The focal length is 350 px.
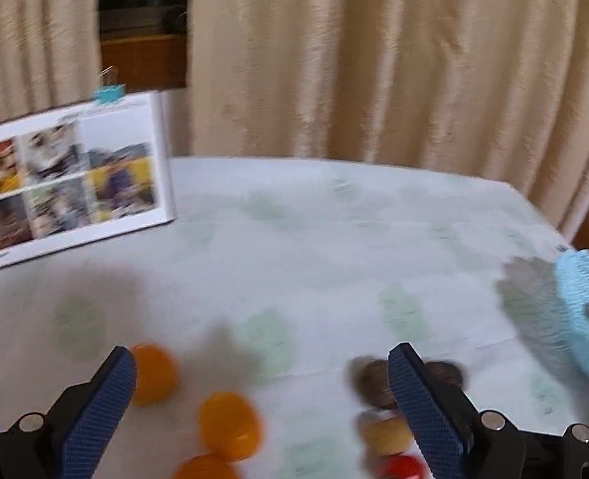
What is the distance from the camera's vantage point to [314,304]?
0.974 ft

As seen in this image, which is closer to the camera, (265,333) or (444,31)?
(265,333)

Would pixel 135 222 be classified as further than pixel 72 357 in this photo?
Yes

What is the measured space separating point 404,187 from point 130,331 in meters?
0.404

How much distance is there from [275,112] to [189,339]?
19.15 inches

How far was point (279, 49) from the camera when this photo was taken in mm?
551

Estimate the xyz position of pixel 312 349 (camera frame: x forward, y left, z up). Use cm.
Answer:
(25.9, -1.5, -8.4)

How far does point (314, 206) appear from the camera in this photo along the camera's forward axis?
421 mm

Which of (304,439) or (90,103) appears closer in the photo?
(304,439)

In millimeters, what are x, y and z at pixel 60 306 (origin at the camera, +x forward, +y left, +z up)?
(249, 200, -57)

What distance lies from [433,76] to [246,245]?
55.2 centimetres

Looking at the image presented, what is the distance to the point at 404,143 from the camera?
29.14 inches

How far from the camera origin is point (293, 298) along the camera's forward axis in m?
0.300

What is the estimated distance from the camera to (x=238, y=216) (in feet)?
1.267

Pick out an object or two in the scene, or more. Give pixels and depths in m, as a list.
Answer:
- table (294,247): 0.355 m
- dark brown fruit (374,379): 0.222 m
- yellowish fruit (384,434): 0.190 m
- red fruit (403,474): 0.165 m
- photo calendar (37,196): 0.274 m

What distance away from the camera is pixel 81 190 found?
0.980 ft

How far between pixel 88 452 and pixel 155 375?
14.2cm

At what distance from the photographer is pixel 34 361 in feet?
0.665
